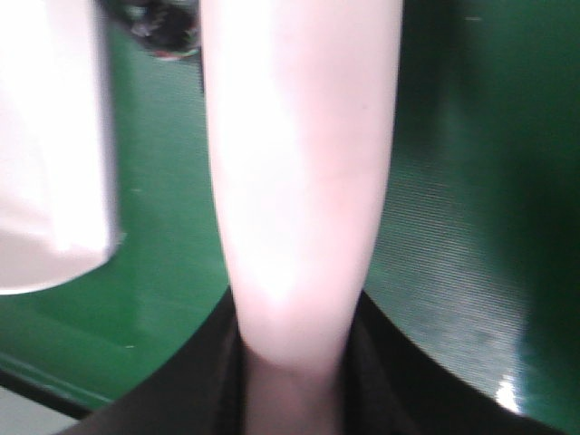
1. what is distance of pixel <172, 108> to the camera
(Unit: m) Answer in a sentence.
That's 0.171 m.
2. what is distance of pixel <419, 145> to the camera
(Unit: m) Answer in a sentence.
That's 0.154 m.
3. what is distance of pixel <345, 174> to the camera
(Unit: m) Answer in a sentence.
That's 0.089 m.
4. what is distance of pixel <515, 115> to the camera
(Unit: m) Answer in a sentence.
That's 0.143 m.
